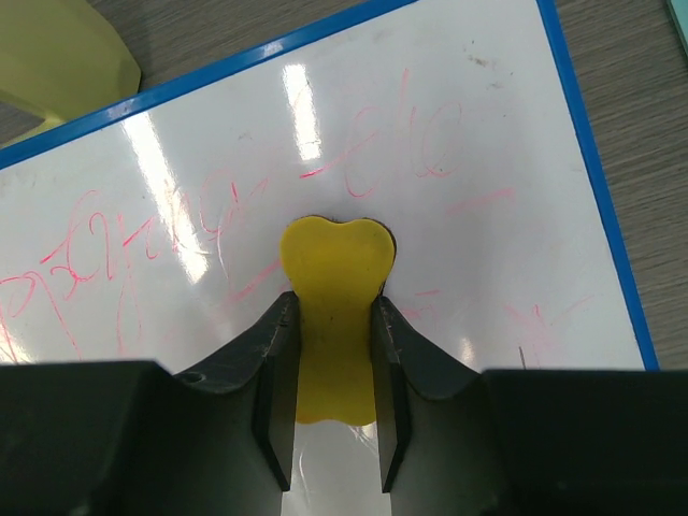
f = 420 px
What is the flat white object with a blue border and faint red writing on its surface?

It is a whiteboard.

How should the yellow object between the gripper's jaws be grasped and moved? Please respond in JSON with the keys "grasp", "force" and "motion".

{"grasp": "close the jaws on its narrower middle", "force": "gentle but firm", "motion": "keep it level and move it smoothly"}

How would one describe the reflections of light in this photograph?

Bright streaks of glare on the glossy white surface.

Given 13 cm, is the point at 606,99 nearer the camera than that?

No.

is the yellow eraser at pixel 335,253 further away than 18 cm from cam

No.

